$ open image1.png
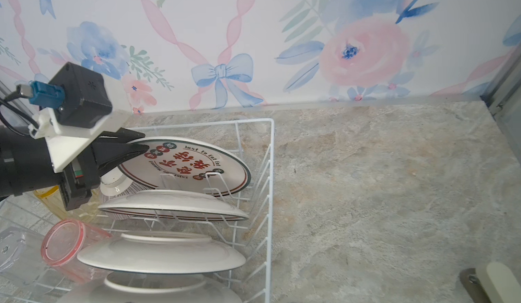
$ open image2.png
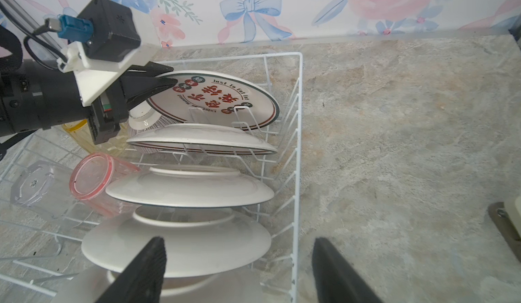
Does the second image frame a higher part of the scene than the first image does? No.
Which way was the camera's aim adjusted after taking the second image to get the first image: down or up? Up.
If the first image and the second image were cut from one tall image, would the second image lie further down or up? Down.
